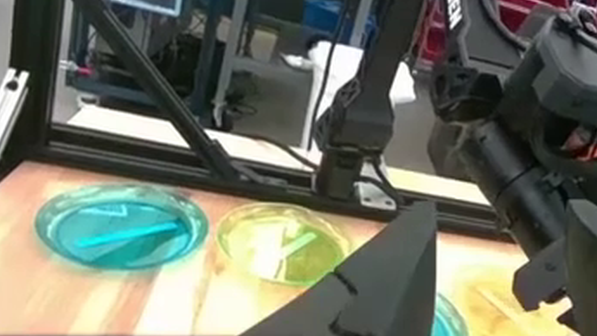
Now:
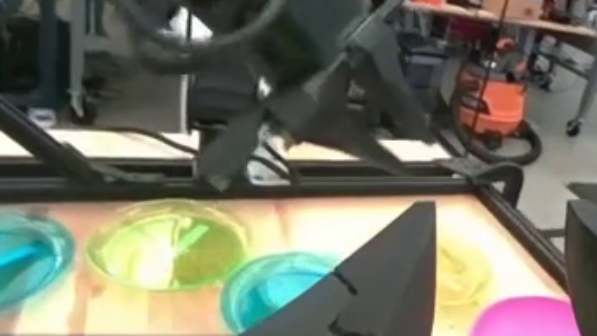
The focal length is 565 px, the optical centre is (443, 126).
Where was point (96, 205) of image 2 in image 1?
[228, 197]
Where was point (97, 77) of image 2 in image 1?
[238, 93]
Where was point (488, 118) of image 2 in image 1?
hidden
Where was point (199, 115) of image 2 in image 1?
[327, 133]
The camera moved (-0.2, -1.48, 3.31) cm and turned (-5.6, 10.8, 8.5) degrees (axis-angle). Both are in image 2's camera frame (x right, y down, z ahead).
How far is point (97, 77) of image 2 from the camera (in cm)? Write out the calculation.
In image 1: (238, 93)
Lens distortion: small
Corrected for the turn = (238, 93) rotated by (5.6, -10.8, -8.5) degrees = (98, 74)
Parallax in y = 74 − 77 = -3 px, too small to triangulate
Depth ≈ 281.1 cm
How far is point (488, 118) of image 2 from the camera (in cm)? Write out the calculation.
In image 1: hidden, so can't triangulate
Depth ≈ 321.4 cm
